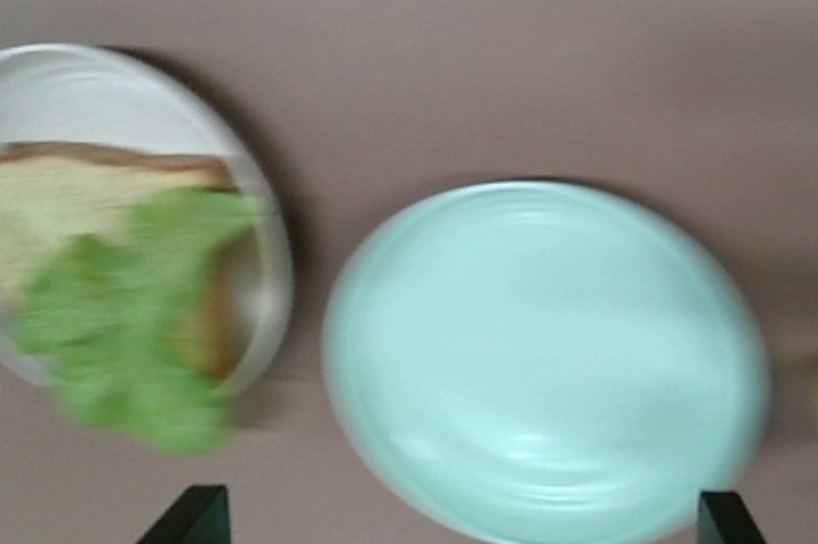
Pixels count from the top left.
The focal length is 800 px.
In order to align with the plate at (544, 361), should the arm translate left or right?

right

How much more forward travel do the fingers need to be level with the plate at (544, 361), in m?

0.227 m

